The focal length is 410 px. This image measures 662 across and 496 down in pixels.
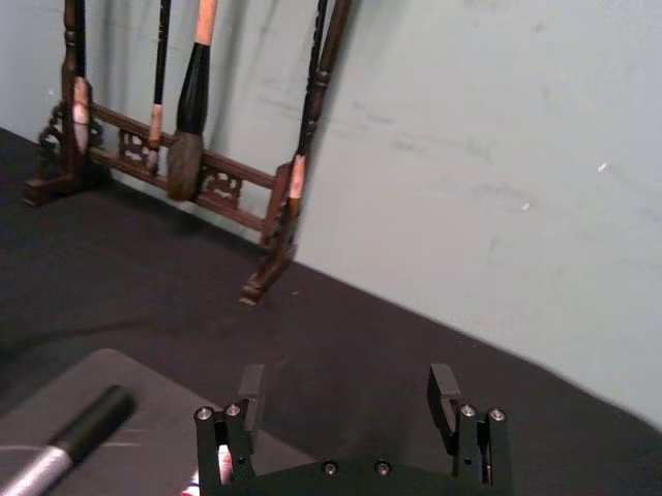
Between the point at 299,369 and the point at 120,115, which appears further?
the point at 120,115

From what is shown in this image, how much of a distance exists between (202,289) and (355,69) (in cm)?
24.1

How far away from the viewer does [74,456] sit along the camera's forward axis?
0.704 feet

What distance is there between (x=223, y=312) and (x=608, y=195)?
33.7 centimetres

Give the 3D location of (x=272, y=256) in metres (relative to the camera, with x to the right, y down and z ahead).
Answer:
(-0.053, 0.008, 0.384)

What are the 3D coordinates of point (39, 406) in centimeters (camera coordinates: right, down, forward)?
(-17.5, 9.6, 24.4)

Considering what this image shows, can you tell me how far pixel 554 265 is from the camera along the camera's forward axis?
36.7 centimetres

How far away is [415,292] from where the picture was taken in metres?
0.423

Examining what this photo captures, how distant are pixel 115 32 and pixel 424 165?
0.356m

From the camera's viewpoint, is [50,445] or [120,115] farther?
[120,115]

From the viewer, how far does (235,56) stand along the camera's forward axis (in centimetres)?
39.1

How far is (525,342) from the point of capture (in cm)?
40.3

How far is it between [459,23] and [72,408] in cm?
38.6

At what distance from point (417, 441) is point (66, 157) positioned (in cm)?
43.0

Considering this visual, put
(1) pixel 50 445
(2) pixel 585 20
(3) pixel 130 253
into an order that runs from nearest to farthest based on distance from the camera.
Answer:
1. (1) pixel 50 445
2. (2) pixel 585 20
3. (3) pixel 130 253

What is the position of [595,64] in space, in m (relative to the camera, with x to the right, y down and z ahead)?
(0.199, -0.137, 0.301)

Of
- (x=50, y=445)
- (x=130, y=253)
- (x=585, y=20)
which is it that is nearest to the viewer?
(x=50, y=445)

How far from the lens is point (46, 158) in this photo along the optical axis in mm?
404

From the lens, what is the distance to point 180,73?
16.66 inches

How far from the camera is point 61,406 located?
24.7 centimetres

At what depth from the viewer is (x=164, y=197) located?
48.4 cm

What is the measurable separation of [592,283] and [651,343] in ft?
0.253

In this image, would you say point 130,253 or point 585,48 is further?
point 130,253
